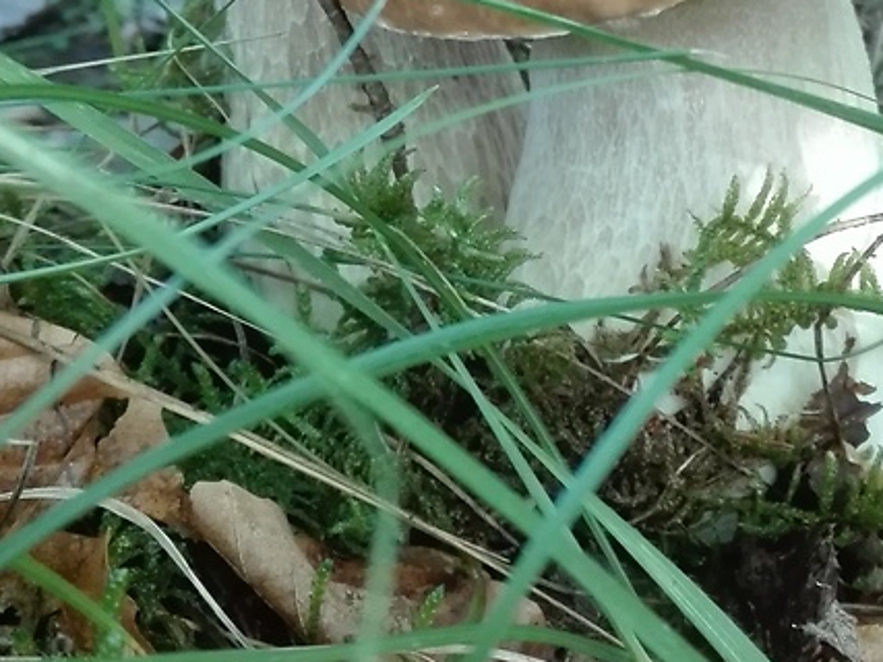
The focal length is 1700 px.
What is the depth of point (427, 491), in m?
0.239
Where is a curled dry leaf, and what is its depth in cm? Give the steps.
Pixel: (329, 578)
Opposite edges: (193, 520), (536, 619)
Size in pixels = sqrt((536 - 193)^2 + (619 - 520)^2) = 357 px
Actual size ≈ 4.6 cm
Distance from the camera = focal length * actual size / size in pixels = 1700 * 4.6 / 357 = 21.9 cm
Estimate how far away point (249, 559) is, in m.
0.216
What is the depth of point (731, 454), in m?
0.250
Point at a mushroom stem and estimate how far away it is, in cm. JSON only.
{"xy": [693, 156], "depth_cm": 26.5}
